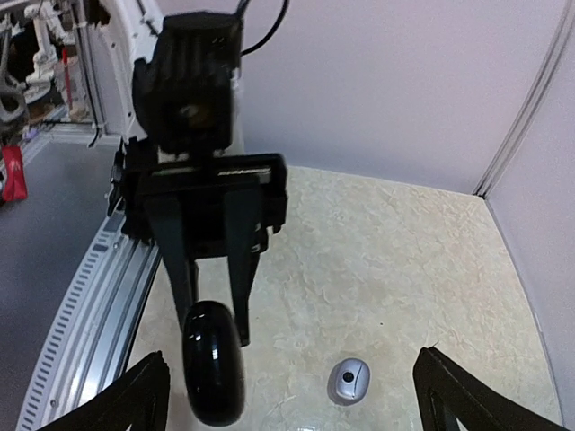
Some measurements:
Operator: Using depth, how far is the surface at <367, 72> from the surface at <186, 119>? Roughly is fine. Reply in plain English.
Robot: Just about 55 cm.
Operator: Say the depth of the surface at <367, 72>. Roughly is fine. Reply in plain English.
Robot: Close to 56 cm.
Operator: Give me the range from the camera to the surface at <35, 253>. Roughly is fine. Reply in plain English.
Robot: Estimated at 42 cm.
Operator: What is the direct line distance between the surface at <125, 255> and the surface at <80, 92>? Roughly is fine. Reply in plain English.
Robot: ~58 cm
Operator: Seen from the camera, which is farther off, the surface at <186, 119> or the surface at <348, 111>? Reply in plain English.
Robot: the surface at <348, 111>
